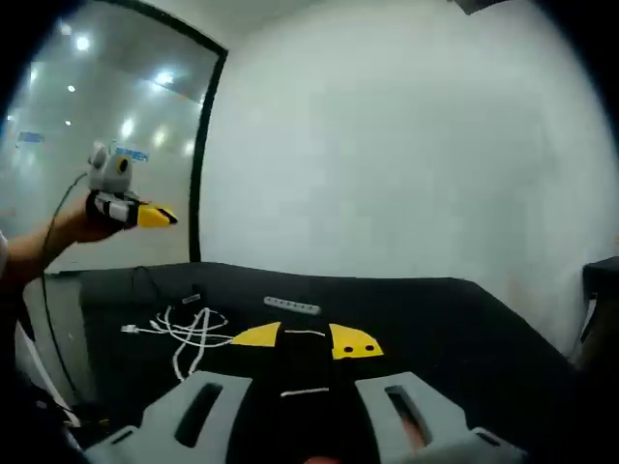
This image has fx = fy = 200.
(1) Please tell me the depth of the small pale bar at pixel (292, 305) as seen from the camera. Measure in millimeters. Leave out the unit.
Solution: 369
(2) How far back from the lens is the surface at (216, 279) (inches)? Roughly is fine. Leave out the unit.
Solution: 23
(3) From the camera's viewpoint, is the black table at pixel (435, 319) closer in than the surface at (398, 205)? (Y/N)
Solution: Y.
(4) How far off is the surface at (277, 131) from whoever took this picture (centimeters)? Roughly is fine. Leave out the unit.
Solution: 79
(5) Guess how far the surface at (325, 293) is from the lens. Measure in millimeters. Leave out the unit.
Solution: 480
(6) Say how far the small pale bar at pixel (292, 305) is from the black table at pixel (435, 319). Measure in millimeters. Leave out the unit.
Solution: 261
